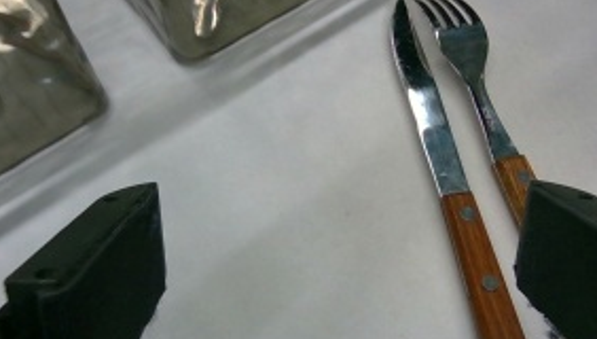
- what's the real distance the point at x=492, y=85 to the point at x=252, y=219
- 12.9 centimeters
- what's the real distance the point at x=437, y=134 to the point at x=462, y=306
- 7.2 centimeters
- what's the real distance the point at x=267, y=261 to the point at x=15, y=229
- 9.7 centimeters
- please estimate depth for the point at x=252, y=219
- 18.2 centimeters
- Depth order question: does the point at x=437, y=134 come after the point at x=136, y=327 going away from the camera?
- Yep
